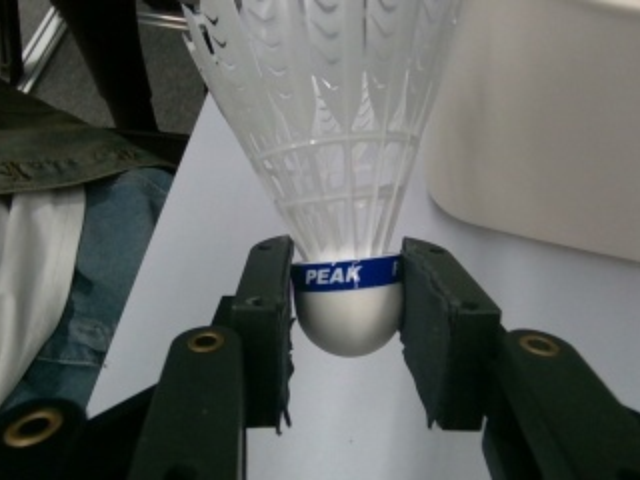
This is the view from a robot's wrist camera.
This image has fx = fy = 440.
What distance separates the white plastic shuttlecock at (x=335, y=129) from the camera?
about 8.2 centimetres
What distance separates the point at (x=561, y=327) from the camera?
about 22.4 centimetres
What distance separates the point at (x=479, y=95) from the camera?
about 15.4 centimetres
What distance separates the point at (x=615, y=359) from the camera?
about 21.8 centimetres
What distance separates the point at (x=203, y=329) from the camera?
about 7.2 centimetres
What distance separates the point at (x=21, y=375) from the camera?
about 29.9 centimetres
